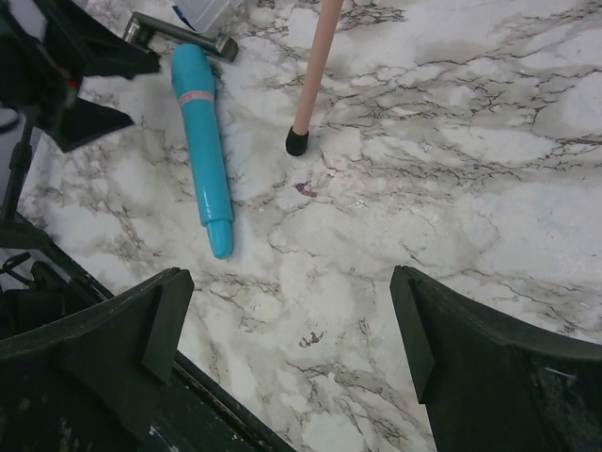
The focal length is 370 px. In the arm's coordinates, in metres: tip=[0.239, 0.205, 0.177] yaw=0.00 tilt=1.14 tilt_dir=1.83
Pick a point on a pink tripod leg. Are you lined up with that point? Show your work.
Pink tripod leg: at (297, 138)
Spot straight below the gripper: (399, 290)
Error right in the picture ≈ -0.074 m
Error up in the picture ≈ 0.134 m
Picture right, in the arm's axes = (cos(yaw), sin(yaw)) = (cos(0.00), sin(0.00)) = (1.000, 0.000)
Picture up, in the arm's axes = (-sin(yaw), cos(yaw)) = (0.000, 1.000)
Move = error right × picture right + error up × picture up = -0.074 × (1.000, 0.000) + 0.134 × (0.000, 1.000) = (-0.074, 0.134) m
Target = tip + move = (0.239, 0.205) + (-0.074, 0.134) = (0.165, 0.339) m
Distance to move = √((-0.074)² + 0.134²) = 0.153 m
Lined up (within 0.02 m)? 0.153 ≥ 0.02, so no
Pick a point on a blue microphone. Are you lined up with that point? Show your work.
Blue microphone: at (193, 82)
Spot straight below the gripper: (399, 290)
Error right in the picture ≈ -0.188 m
Error up in the picture ≈ 0.218 m
Picture right, in the arm's axes = (cos(yaw), sin(yaw)) = (cos(0.00), sin(0.00)) = (1.000, 0.000)
Picture up, in the arm's axes = (-sin(yaw), cos(yaw)) = (0.000, 1.000)
Move = error right × picture right + error up × picture up = -0.188 × (1.000, 0.000) + 0.218 × (0.000, 1.000) = (-0.188, 0.218) m
Target = tip + move = (0.239, 0.205) + (-0.188, 0.218) = (0.051, 0.423) m
Distance to move = √((-0.188)² + 0.218²) = 0.288 m
Lined up (within 0.02 m)? 0.288 ≥ 0.02, so no
